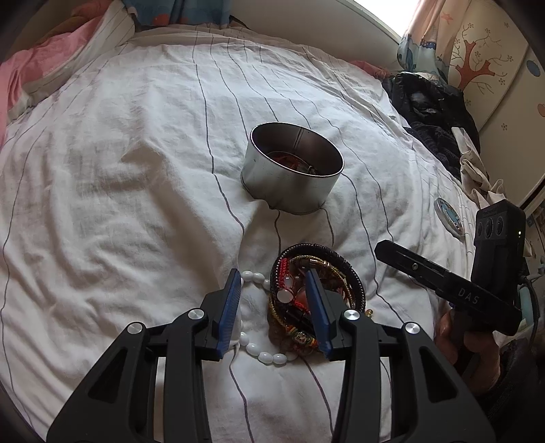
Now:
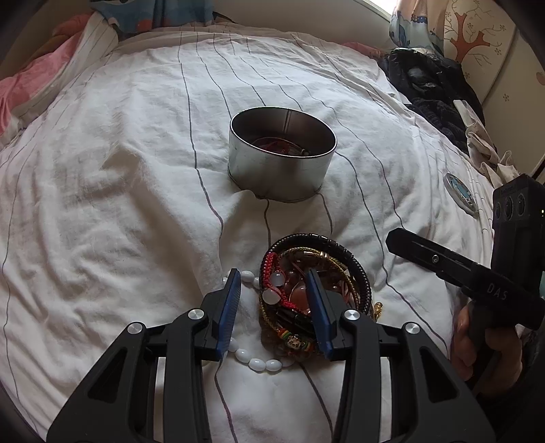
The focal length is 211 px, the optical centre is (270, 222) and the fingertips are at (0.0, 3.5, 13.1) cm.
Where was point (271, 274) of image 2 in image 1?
[284, 277]
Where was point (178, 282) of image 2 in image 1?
[197, 279]
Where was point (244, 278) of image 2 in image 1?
[255, 280]
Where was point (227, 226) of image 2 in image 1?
[246, 231]
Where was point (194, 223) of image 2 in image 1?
[219, 226]
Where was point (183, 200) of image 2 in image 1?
[206, 203]
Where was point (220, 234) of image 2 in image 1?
[242, 239]
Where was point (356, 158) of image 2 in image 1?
[357, 178]
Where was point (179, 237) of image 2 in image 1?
[203, 238]
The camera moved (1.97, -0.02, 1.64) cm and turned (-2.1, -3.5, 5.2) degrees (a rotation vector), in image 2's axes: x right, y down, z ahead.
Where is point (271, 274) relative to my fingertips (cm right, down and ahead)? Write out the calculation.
Same point in image 1: (284, 277)
Lens distortion: small
With the camera's turn undone = (284, 277) rotated by (2.1, 3.5, -5.2) degrees = (301, 267)
Shift in x = 301 − 271 = 30 px
Pixels from centre = 301 − 270 = 31 px
Depth = (focal length × move right − pixels from centre × move ahead) ÷ shift = (211 × 1.97 − 31 × 1.64) ÷ 30 = (415.67 − 50.84) ÷ 30 = 364.83 ÷ 30 = 12.2 cm
Right of the camera = (x − centre x) × depth ÷ focal length = (271 − 270) × 12.2 ÷ 211 = 0.1 cm
Down from the camera = (y − centre y) × depth ÷ focal length = (274 − 222) × 12.2 ÷ 211 = 3.0 cm
From the fingertips = (right, down, depth) − fingertips = (0.1, 3.0, 12.2) − (0.0, 3.5, 13.1) = (0.1, -0.5, -0.9) cm
Would the fingertips close on that exact spot? yes
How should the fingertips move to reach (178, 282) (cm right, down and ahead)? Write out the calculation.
Same point in image 1: (197, 279)
Lens distortion: too large to triangulate
Estimated depth ≈ 11.7 cm
Right of the camera ≈ -5.7 cm
Down from the camera ≈ 3.7 cm
From the fingertips = (right, down, depth) − fingertips = (-5.7, 3.7, 11.7) − (0.0, 3.5, 13.1) = (-5.7, 0.2, -1.4) cm
Would the fingertips close on that exact spot? no
